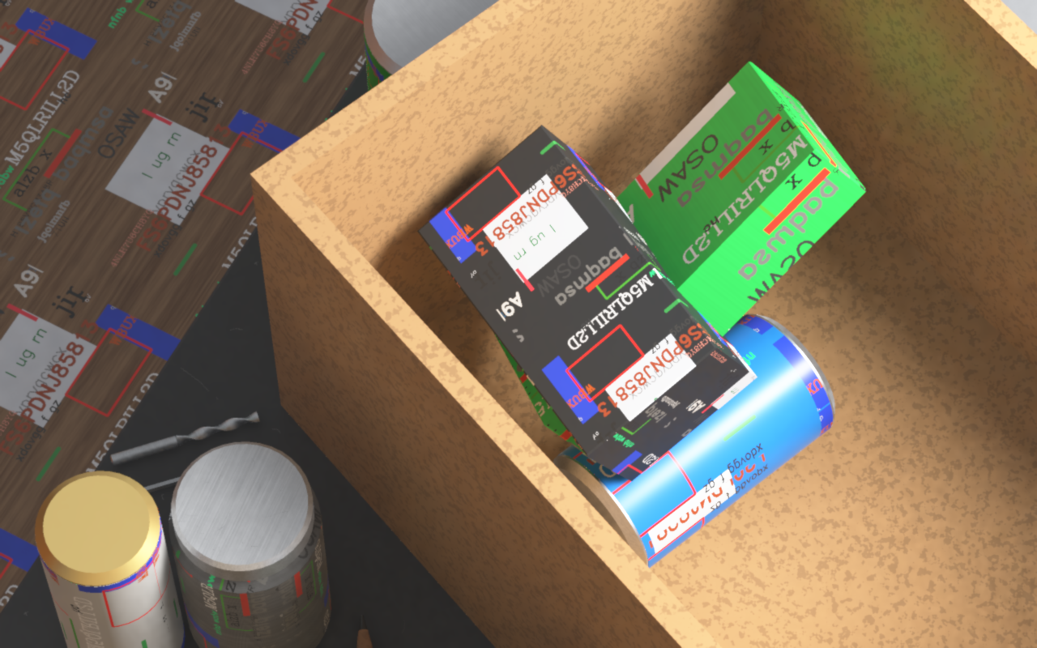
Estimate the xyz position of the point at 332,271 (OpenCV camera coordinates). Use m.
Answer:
(-0.077, -0.022, 1.392)

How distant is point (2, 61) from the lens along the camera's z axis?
2672 millimetres

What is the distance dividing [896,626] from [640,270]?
220 millimetres

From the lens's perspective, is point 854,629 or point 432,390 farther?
point 854,629

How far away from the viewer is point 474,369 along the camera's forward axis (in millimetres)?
1606

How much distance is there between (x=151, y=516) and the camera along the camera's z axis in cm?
142.9

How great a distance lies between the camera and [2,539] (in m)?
2.48

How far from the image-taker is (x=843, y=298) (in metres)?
1.62

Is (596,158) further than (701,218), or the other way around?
(596,158)

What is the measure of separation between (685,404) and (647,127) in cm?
20.1

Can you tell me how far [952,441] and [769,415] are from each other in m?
0.11

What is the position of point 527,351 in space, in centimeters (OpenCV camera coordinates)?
(0.4, 1.2, 146.9)

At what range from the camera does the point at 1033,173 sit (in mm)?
1490

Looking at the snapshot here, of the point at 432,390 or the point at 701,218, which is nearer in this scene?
the point at 432,390

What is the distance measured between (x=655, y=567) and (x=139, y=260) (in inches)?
43.38

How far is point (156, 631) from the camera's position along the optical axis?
1.49 m

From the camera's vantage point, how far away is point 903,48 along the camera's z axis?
1.52 metres

